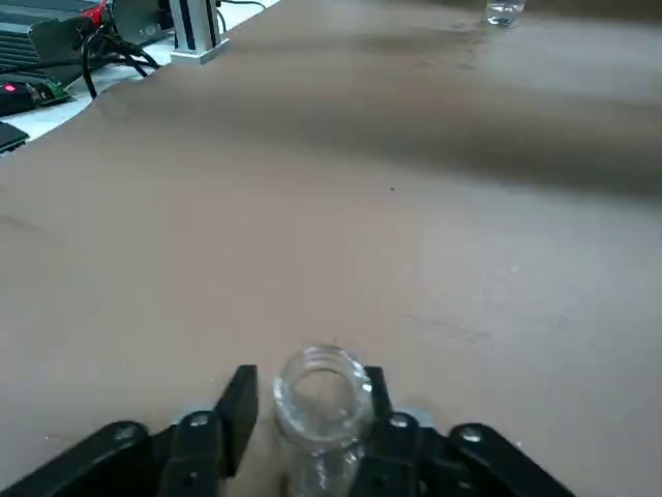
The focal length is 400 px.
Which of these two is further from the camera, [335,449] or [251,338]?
[251,338]

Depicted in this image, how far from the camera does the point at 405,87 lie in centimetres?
44.0

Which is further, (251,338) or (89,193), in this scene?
(89,193)

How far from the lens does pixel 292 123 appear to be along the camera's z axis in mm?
368

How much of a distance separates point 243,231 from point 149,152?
0.437 ft

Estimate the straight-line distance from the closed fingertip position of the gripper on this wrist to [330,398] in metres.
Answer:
0.02

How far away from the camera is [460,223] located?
0.873ft

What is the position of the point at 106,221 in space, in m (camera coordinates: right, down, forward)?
(-0.147, -0.021, 0.258)

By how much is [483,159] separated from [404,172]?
7.1 centimetres

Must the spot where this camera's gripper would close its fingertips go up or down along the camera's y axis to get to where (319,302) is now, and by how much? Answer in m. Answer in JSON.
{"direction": "up", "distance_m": 0.025}

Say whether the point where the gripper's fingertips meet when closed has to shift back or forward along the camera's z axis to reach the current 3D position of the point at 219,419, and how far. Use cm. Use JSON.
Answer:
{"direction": "back", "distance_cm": 4.5}

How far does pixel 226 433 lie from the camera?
11.3cm

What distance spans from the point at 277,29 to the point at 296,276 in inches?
20.04

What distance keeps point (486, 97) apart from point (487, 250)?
0.828 feet

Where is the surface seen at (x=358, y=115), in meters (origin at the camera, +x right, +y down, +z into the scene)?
(0.025, -0.133, 0.385)

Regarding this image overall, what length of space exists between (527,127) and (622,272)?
19.1cm

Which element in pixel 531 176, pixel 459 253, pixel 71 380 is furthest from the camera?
pixel 531 176

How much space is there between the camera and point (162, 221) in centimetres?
25.9

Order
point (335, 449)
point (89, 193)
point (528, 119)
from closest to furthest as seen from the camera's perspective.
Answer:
1. point (335, 449)
2. point (89, 193)
3. point (528, 119)

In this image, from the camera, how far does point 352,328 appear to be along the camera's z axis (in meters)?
0.20

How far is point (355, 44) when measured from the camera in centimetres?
55.3

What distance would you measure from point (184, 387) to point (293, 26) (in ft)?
1.96

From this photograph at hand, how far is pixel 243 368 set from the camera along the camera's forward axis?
14.6cm

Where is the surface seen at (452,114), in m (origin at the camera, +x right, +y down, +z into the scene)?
(0.118, -0.137, 0.393)

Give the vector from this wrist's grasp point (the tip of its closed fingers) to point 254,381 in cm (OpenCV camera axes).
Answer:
(-2.0, -0.5, -1.1)

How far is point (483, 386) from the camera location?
17.9cm

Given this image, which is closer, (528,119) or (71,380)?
(71,380)
